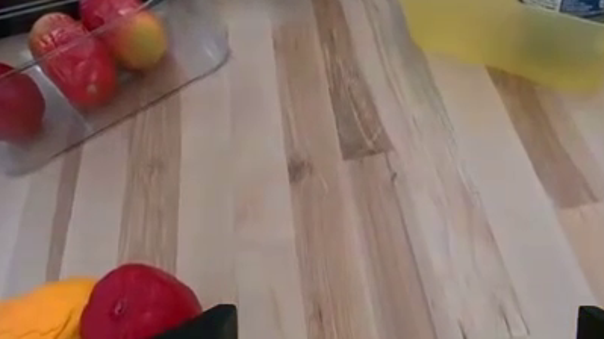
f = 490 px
With the gripper held still, toward which side of the image should the red fruit at (143, 301) be moved to come in line with it?
right
Would the fingertips end up short of the red fruit at (143, 301) if the gripper moved forward exactly 70 millimeters? (Y/N)
Y
